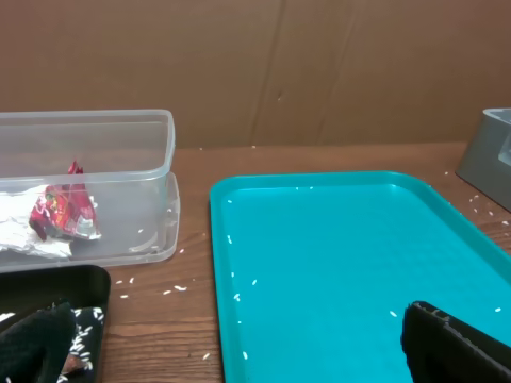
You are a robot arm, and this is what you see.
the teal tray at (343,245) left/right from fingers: Right: 12 cm.
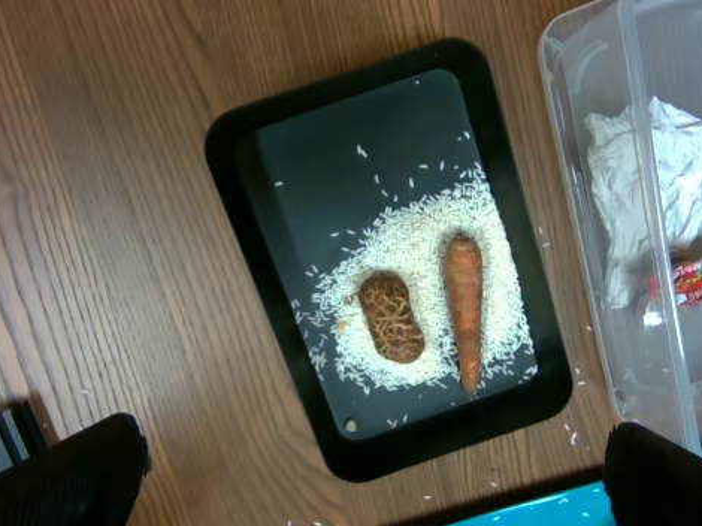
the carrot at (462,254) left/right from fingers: Right: 6 cm.
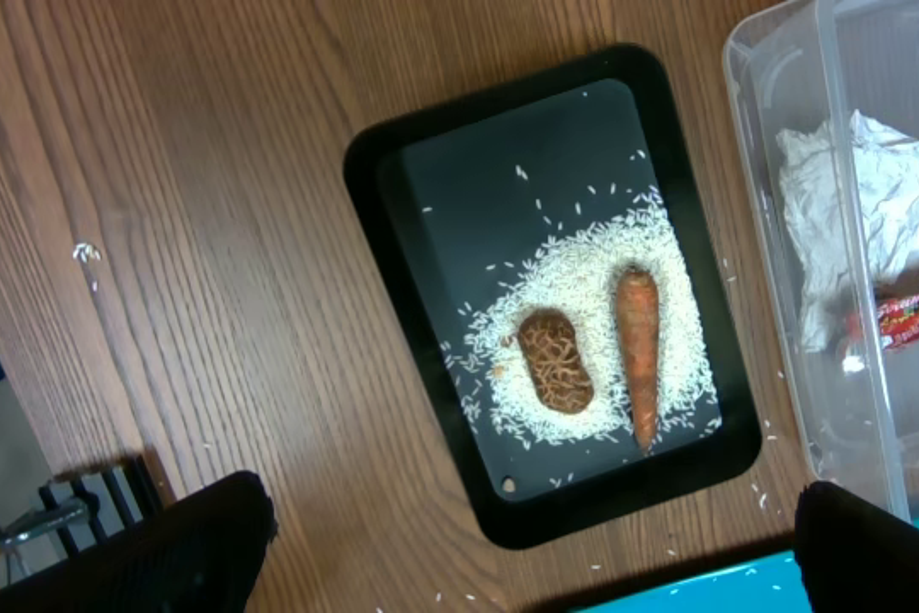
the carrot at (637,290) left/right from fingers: Right: 6 cm.
